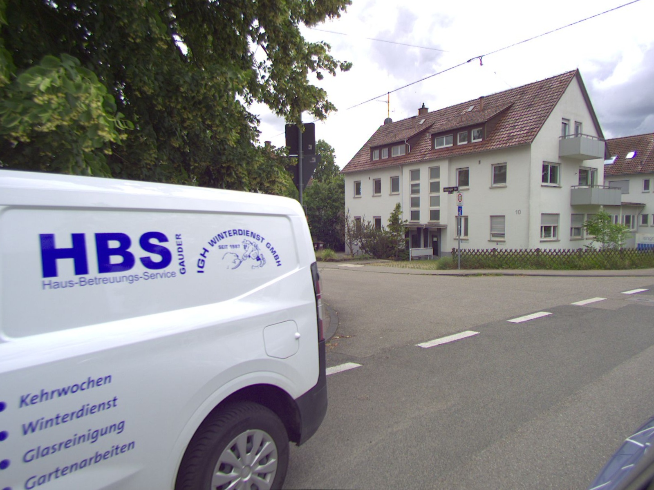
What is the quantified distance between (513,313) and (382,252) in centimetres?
1800

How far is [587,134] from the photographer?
85.2 ft

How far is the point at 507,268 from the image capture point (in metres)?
17.8

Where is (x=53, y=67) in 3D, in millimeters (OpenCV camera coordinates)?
(-1379, -865, 1995)

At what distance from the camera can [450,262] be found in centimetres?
1919

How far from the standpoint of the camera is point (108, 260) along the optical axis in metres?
1.74

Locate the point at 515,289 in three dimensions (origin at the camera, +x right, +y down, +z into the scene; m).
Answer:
(5.41, 1.24, 11.88)

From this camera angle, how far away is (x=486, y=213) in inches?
991

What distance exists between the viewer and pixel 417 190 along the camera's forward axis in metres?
29.6

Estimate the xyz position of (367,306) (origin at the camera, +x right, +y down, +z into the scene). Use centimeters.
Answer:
(97, 141, 981)

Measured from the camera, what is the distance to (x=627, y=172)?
1540 inches

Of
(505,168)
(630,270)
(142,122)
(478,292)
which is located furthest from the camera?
(505,168)

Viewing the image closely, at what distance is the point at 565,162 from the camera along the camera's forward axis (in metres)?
24.6

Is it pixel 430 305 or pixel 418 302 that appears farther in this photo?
pixel 418 302

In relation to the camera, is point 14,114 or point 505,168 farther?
point 505,168

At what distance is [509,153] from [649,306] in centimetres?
1637

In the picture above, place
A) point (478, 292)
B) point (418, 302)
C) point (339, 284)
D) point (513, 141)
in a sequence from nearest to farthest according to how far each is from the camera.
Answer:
1. point (418, 302)
2. point (478, 292)
3. point (339, 284)
4. point (513, 141)

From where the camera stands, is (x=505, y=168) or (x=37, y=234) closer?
(x=37, y=234)

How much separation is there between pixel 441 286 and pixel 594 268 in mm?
8736

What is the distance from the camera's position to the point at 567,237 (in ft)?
82.9

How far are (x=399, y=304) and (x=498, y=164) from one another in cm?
1781

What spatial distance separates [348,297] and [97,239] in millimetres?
10078

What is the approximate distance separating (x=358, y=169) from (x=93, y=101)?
3253 cm
